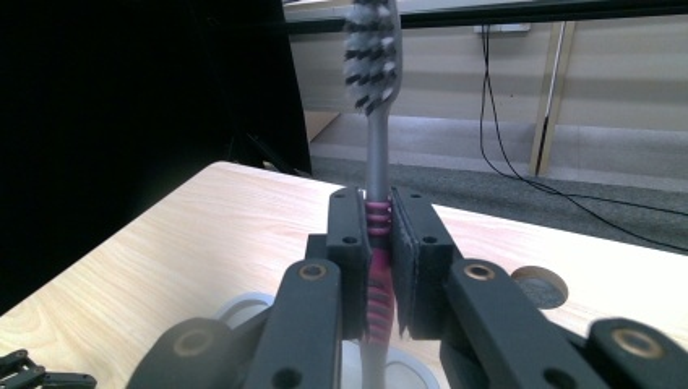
Check whether the round cut-out near x=541, y=287 lies at a greater depth than pixel x=90, y=299. (Y/N)
N
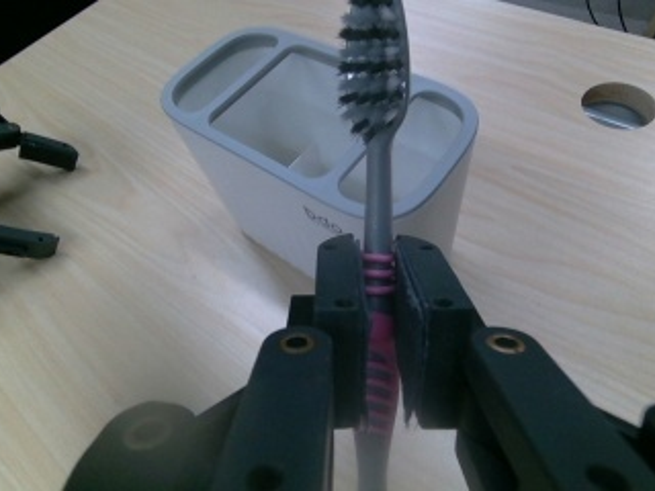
Check whether the toothbrush near x=377, y=205 lies at a greater depth than pixel x=5, y=134. (Y/N)
N
